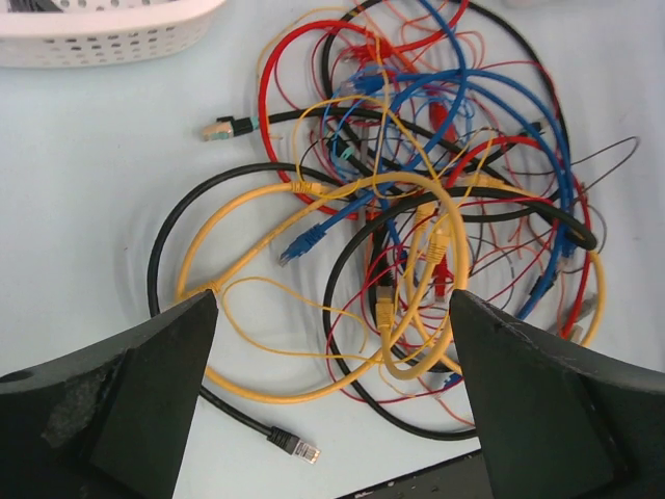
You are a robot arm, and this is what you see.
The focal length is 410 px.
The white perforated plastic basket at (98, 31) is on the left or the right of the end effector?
left
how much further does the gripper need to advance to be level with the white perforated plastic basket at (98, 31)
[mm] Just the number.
145
